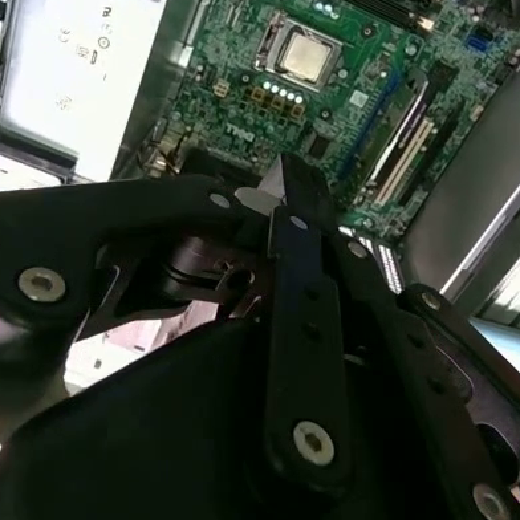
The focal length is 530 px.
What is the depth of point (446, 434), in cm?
7.5
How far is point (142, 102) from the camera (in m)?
0.35
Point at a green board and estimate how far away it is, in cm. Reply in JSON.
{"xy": [236, 110], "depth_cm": 46.2}
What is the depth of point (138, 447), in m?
0.06
